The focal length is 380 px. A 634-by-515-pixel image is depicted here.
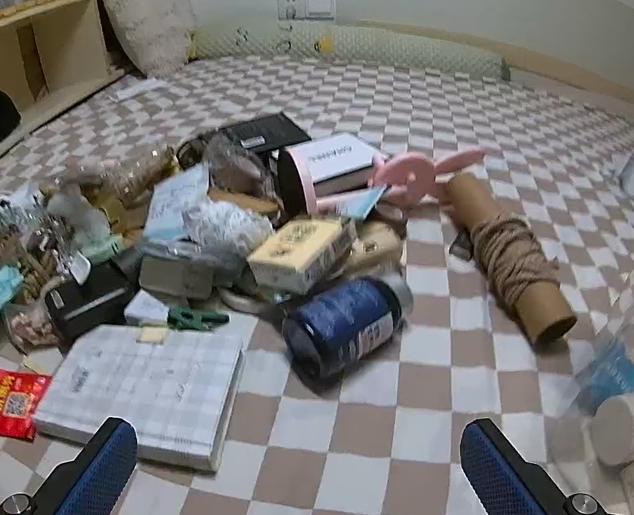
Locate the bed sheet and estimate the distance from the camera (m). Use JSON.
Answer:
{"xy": [328, 505], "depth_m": 0.187}

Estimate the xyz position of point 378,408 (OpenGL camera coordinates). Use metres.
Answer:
(0.041, -0.098, -0.239)

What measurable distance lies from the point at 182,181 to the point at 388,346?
26.0 cm

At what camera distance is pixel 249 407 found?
24.1cm

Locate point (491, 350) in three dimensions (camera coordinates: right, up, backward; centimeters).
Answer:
(13.9, -6.9, -27.6)

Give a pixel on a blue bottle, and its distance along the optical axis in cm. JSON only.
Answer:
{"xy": [340, 322], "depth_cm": 24.5}

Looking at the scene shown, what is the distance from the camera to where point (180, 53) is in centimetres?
91.7

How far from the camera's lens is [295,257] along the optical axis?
27.4 cm

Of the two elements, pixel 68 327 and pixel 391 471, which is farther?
pixel 68 327

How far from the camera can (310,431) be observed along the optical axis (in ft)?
0.746

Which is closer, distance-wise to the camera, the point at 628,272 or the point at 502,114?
the point at 628,272

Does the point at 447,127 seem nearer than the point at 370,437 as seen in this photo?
No

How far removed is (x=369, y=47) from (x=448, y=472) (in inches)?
40.18

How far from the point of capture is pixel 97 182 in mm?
342

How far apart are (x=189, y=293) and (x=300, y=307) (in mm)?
105

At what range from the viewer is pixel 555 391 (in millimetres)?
245

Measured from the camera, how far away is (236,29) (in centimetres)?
96.3

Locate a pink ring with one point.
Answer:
[413,178]

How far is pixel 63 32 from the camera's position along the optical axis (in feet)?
2.464

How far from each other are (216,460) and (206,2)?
126.0 cm
